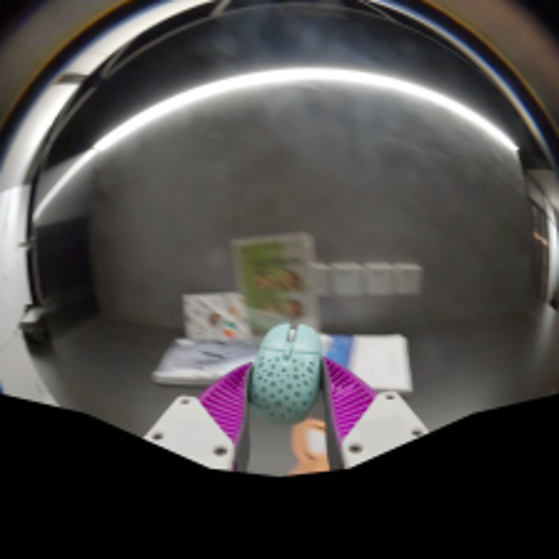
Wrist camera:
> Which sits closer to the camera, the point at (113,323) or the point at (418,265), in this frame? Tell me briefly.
The point at (418,265) is closer.
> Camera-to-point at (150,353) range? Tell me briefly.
Around 58.4 cm.
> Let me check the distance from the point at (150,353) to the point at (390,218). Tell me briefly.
It comes to 86.5 cm.
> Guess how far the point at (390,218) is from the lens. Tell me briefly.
Depth: 58.9 cm.
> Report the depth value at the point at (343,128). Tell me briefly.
55.5 cm or so.
